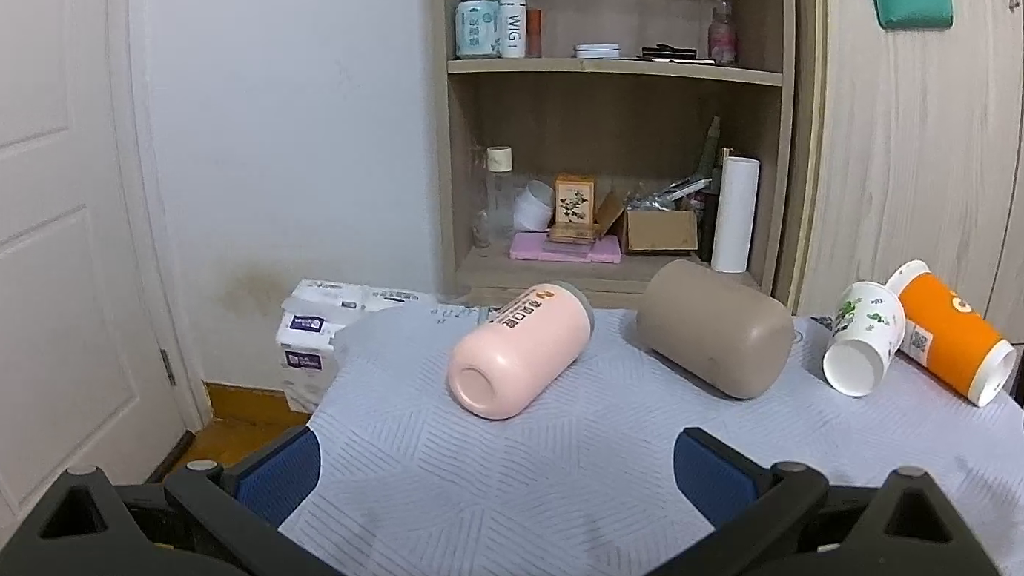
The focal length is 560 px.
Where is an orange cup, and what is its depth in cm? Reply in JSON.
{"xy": [951, 342], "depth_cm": 34.1}
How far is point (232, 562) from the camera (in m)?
0.07
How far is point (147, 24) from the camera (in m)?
1.03
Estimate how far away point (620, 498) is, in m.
0.29
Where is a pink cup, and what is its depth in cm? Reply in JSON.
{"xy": [511, 358], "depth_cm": 33.7}
